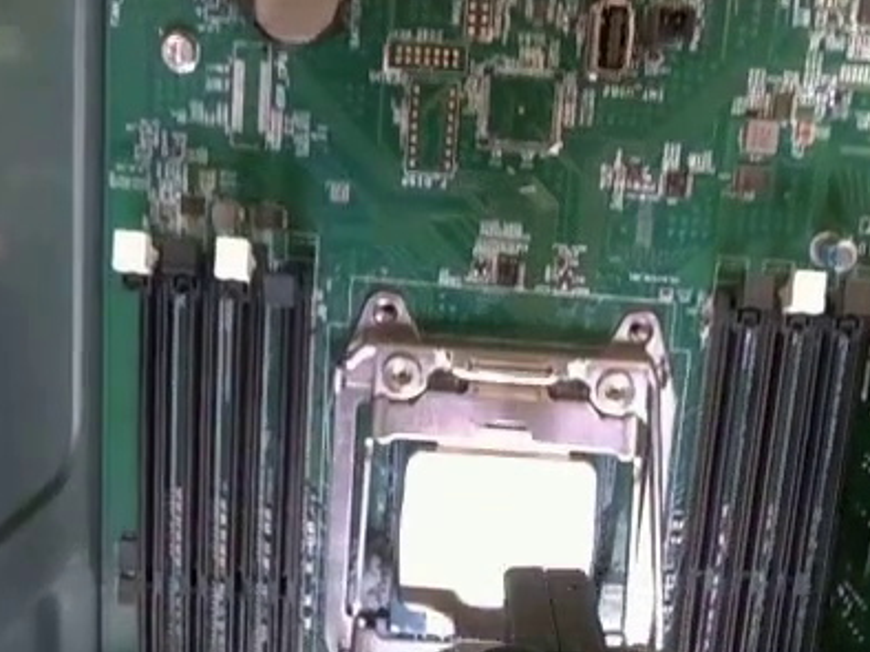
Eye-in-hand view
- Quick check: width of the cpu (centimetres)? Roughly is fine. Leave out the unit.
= 4
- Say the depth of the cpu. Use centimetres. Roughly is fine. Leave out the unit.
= 19
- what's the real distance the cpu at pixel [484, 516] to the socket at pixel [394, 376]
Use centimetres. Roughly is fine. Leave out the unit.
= 4
